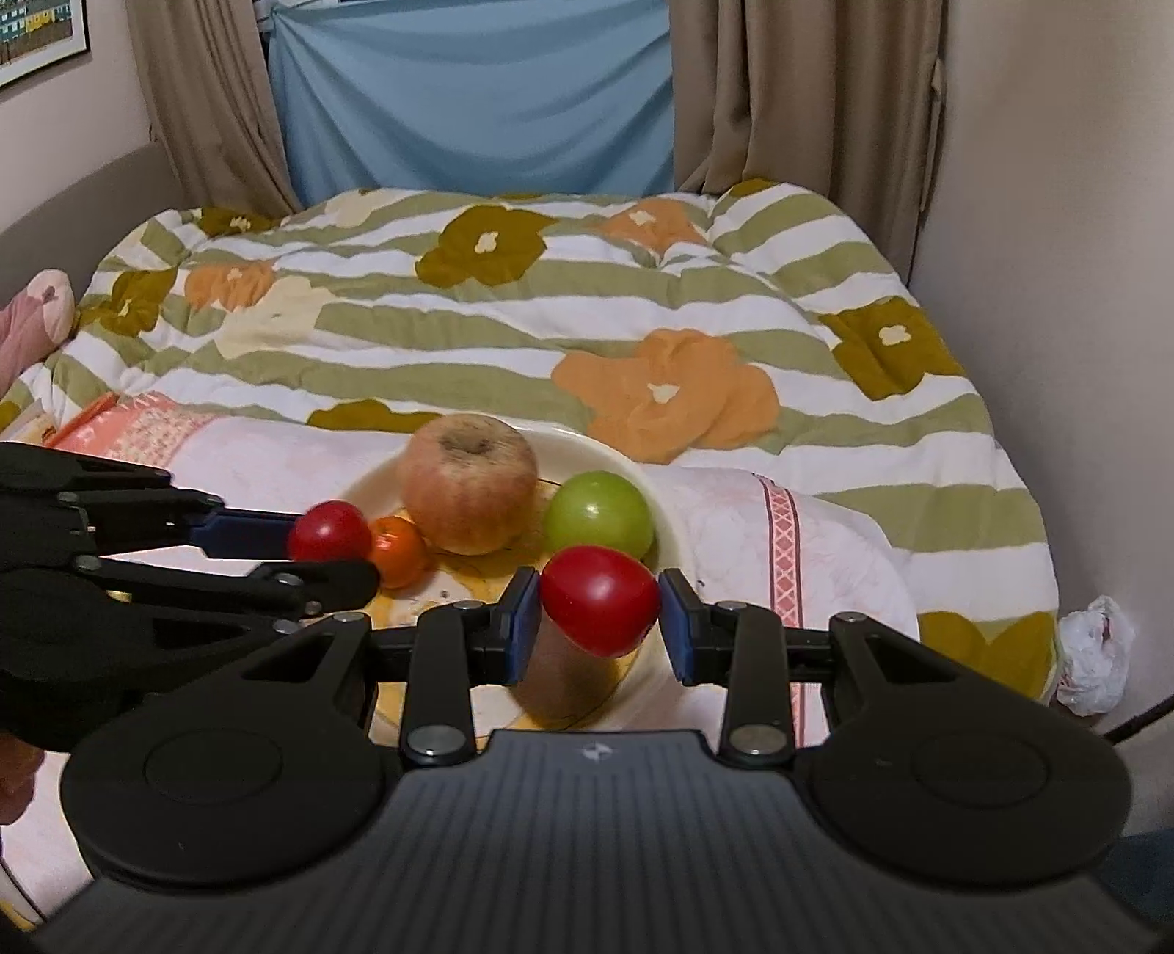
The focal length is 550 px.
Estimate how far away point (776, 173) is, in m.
1.009
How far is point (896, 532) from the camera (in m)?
0.479
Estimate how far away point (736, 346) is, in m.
0.701
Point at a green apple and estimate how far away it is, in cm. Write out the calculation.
Location: (601, 508)
Opposite edges: (546, 509), (652, 517)
Apparent size = √((652 − 546)² + (517 − 509)²) = 106 px
Physical size ≈ 5.0 cm
Depth = focal length × physical size ÷ apparent size = 550 × 5.0 ÷ 106 = 25.9 cm
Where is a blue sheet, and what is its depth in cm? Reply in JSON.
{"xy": [483, 97], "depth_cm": 119.6}
